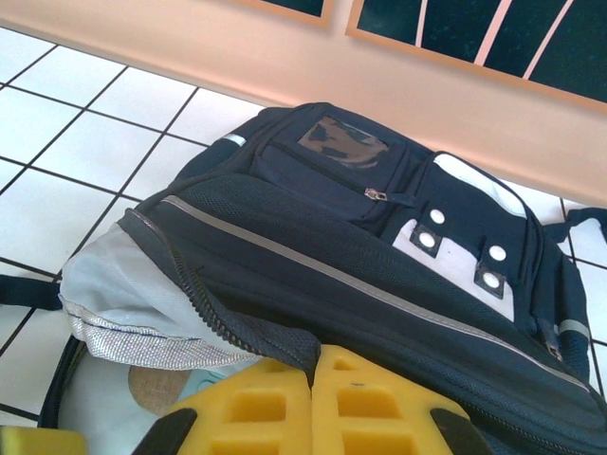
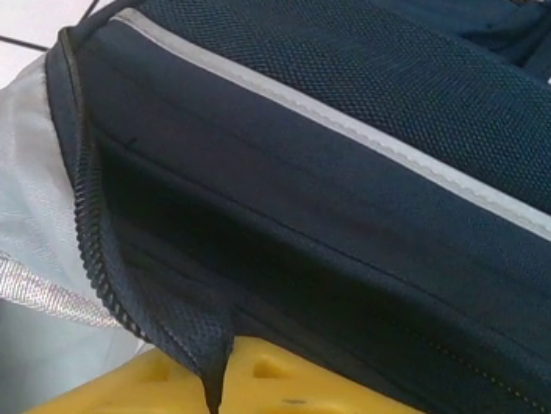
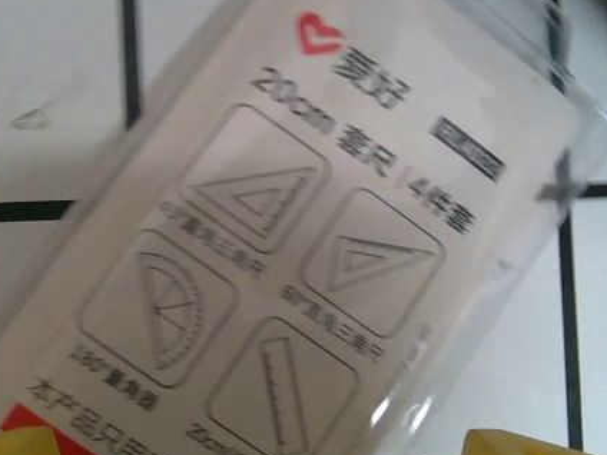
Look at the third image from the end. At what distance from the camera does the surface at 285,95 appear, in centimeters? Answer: 50.6
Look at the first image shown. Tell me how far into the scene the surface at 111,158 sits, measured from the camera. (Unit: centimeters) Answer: 40.4
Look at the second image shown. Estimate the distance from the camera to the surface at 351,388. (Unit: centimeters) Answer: 7.8
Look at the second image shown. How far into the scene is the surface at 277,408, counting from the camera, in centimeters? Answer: 7.3
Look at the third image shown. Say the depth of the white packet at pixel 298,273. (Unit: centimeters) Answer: 12.1
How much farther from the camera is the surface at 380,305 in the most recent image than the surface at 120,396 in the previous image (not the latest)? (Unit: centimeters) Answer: 5.1
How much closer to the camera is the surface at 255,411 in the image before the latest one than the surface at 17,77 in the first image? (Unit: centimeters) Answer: 37.9
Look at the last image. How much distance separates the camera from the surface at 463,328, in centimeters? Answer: 13.2
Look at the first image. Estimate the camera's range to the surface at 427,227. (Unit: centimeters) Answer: 31.0
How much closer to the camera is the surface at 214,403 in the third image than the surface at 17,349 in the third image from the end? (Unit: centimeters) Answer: 17.3
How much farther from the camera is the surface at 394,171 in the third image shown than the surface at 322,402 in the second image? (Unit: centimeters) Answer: 5.5
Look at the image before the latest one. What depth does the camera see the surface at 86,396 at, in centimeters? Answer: 7.4
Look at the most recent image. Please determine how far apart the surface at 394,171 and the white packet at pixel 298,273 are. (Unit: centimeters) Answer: 3.2
